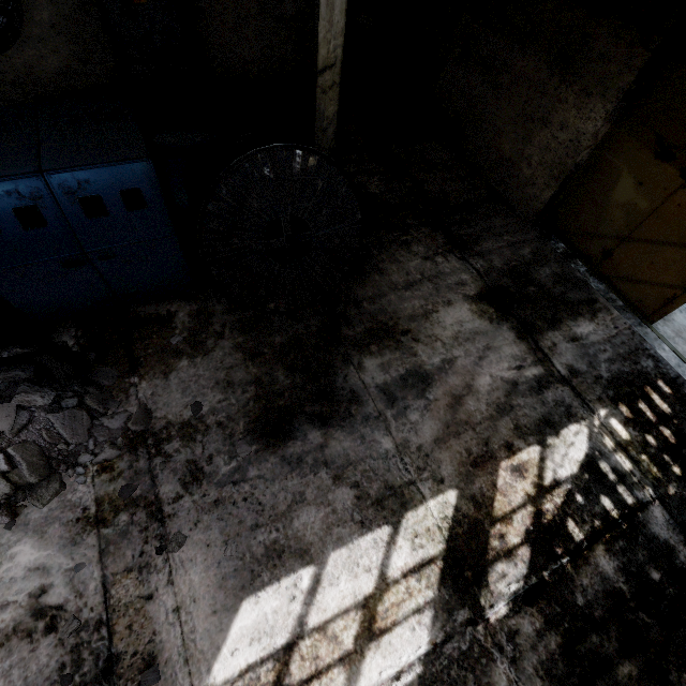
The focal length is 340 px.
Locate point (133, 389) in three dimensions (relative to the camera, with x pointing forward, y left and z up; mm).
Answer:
(4332, 2647, -589)

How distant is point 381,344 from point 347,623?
326cm

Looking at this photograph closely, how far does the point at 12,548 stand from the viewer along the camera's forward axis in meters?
3.39

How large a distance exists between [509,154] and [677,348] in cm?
461

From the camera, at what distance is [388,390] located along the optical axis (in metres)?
4.70

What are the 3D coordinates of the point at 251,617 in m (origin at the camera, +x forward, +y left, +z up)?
(3.31, 0.88, -2.65)

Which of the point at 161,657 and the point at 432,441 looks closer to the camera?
the point at 161,657

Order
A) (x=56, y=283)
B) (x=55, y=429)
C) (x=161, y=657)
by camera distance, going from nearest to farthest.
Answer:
(x=161, y=657), (x=55, y=429), (x=56, y=283)

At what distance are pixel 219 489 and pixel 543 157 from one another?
297 inches

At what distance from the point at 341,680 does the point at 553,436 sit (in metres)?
3.68

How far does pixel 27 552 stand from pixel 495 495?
5.02 m

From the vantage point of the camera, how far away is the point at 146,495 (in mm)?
3744

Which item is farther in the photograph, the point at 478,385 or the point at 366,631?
the point at 478,385

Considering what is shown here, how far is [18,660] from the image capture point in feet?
9.82

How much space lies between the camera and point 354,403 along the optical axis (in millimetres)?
4547

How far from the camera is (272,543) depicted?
3639 millimetres

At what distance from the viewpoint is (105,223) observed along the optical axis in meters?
3.98

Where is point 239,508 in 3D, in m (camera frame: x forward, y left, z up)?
(3.78, 1.14, -1.82)

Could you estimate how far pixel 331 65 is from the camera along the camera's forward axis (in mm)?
6000

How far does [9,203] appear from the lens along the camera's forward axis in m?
3.55

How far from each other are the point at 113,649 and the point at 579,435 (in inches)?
225

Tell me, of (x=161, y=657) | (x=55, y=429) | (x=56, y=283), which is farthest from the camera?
(x=56, y=283)
